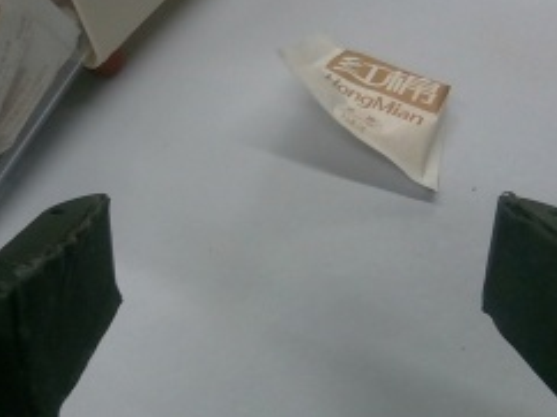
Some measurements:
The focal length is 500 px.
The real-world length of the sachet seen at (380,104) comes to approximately 6 centimetres.
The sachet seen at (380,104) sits 17 centimetres from the camera.
